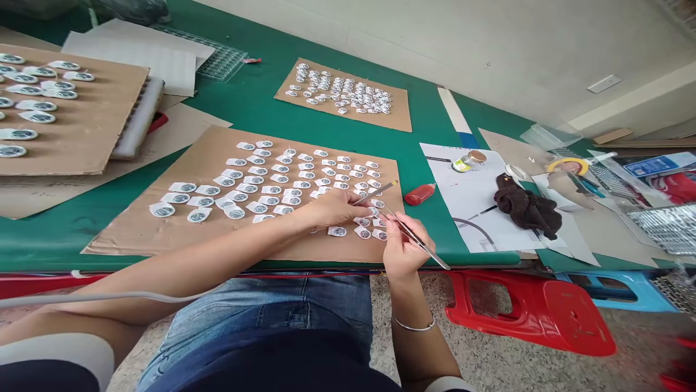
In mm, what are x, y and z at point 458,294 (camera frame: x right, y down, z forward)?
(594, 772, 973)

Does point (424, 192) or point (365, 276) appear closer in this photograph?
point (424, 192)

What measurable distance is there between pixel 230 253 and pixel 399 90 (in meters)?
0.834

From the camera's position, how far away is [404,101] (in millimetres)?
626

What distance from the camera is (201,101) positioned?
38.0cm

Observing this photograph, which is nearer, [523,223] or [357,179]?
[357,179]

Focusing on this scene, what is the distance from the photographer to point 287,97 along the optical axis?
18.15 inches

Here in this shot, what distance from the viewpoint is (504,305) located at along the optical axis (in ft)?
3.944

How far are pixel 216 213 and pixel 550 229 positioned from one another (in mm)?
705

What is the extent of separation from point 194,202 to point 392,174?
1.230 feet

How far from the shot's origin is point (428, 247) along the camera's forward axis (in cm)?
20.8

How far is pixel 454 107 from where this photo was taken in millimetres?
714

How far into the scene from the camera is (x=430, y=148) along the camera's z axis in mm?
521

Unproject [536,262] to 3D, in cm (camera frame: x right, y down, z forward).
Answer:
(46.1, 23.2, 42.9)

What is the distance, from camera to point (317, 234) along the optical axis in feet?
0.880

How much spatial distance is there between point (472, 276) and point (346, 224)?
1092mm

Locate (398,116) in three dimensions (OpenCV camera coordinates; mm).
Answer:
(146, -345, 568)

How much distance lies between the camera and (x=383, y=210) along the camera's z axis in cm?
34.1

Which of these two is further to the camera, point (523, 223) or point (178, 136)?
point (523, 223)

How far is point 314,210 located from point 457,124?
74.4cm

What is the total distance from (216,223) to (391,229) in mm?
250
